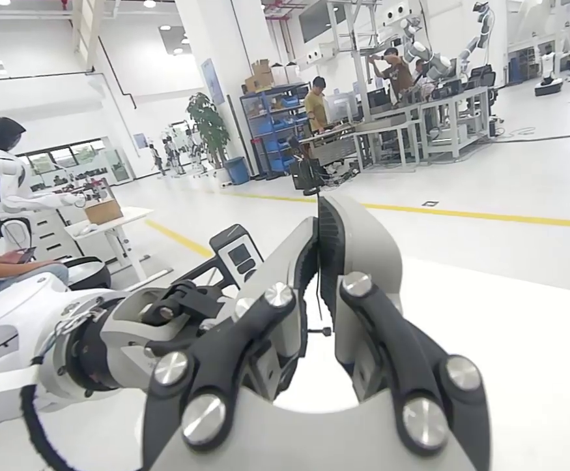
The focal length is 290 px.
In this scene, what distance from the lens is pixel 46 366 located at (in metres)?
0.218

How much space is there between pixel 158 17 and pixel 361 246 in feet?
28.193

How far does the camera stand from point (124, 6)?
629.8cm

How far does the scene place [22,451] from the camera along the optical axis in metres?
1.513

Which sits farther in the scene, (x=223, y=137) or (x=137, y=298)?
(x=223, y=137)

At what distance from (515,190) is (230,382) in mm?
3072

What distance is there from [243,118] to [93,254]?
3220mm

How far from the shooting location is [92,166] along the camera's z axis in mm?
6676

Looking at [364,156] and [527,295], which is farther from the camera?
[364,156]

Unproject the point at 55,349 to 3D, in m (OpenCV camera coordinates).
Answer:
(-0.149, 0.074, 0.217)

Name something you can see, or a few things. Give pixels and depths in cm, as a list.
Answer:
- cardboard box [103,211]: 274.2 cm
- potted plant [208,127]: 559.7 cm

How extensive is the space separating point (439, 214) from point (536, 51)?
519.4 cm

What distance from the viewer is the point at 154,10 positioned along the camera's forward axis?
21.237 feet

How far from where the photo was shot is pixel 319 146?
4.095 m

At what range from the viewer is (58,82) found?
6430 millimetres

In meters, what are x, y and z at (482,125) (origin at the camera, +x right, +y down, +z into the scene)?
(2.838, -1.576, 3.743)

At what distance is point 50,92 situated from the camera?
638.2 cm

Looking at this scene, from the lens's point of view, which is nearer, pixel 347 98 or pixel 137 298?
pixel 137 298
